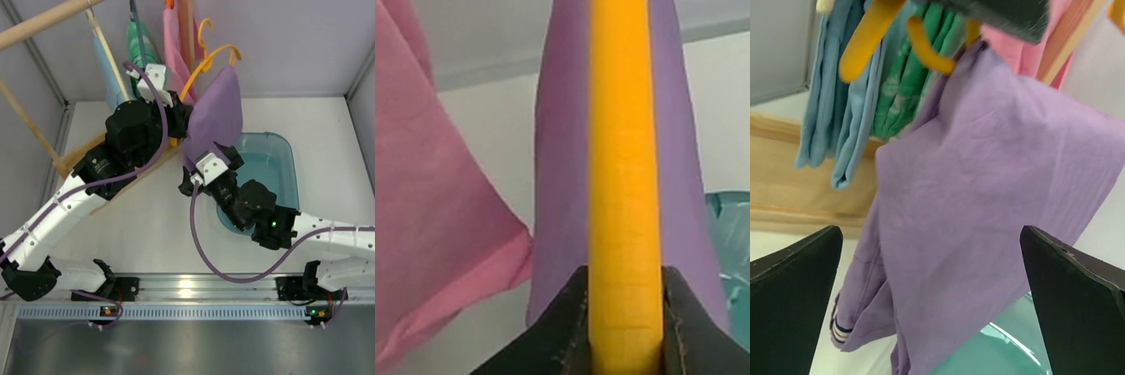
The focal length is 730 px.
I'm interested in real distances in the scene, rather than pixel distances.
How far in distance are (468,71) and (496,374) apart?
27.47 inches

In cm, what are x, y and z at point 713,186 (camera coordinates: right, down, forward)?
(15.2, -0.1, 71.8)

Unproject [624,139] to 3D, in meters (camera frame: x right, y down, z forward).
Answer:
(0.010, -0.007, 0.114)

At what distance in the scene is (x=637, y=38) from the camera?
0.409 feet

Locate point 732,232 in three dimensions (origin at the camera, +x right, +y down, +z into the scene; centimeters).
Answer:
(14.7, 3.9, 61.6)

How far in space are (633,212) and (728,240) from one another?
1.739 feet

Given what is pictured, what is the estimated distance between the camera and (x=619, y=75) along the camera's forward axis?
4.73 inches

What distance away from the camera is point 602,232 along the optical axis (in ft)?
0.354

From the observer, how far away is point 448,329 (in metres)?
0.594

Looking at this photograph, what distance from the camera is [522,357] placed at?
98 mm

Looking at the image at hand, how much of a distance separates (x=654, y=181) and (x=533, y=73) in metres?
0.681

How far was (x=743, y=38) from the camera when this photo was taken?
0.859 meters

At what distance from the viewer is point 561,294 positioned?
0.129 meters

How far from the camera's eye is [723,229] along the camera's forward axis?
24.14 inches

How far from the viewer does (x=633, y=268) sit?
10.4cm

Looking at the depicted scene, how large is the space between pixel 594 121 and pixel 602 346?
0.037 metres

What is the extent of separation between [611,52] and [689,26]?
0.777 meters
